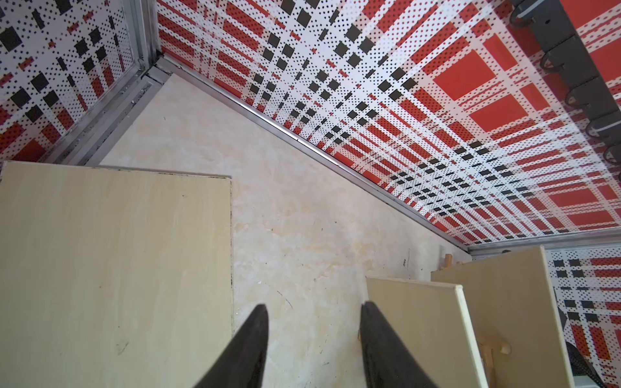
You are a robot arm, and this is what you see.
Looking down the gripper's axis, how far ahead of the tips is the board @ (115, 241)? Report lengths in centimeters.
20.8
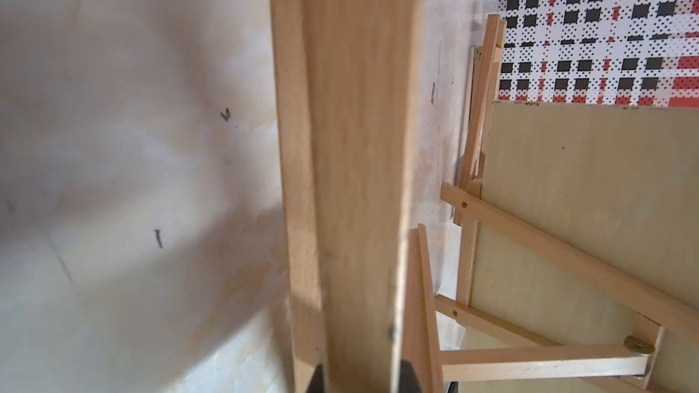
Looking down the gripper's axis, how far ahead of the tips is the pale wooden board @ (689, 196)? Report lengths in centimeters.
16.6
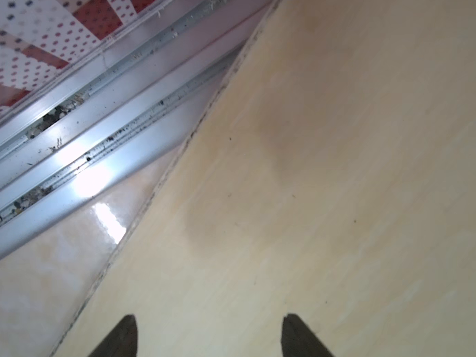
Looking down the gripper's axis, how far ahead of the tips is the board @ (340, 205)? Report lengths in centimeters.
7.2
